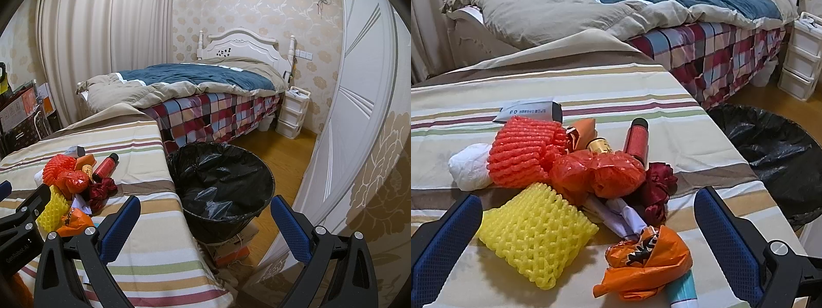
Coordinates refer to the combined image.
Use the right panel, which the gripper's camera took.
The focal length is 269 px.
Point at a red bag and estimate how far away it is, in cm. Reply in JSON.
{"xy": [605, 174], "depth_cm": 19.0}
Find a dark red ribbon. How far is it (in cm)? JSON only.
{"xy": [656, 188], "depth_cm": 20.6}
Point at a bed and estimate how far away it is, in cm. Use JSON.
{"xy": [649, 8], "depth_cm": 59.3}
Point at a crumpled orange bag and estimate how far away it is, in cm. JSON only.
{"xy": [649, 266], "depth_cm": 14.3}
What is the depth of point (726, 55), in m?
0.897
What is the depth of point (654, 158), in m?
0.263
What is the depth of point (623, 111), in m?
0.335
